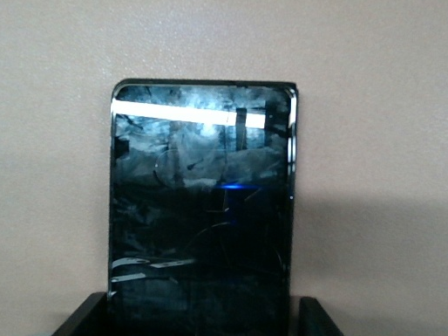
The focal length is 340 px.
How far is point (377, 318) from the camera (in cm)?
14.3
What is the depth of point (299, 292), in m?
0.14
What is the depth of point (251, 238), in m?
0.13
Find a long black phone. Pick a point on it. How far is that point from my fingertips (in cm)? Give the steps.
Where the fingertips would meet: pixel (208, 302), depth ≈ 16.4 cm
Long black phone: pixel (202, 231), depth ≈ 13.0 cm
Ahead = object depth - fingertip depth = 13.0 - 16.4 = -3.4 cm
Right of the fingertips ≈ 0.0 cm
Down from the fingertips ≈ -4.0 cm
Straight-line distance = sqrt(ahead^2 + right^2 + down^2) = sqrt((-3.4)^2 + 0.0^2 + (-4.0)^2) = 5.2 cm
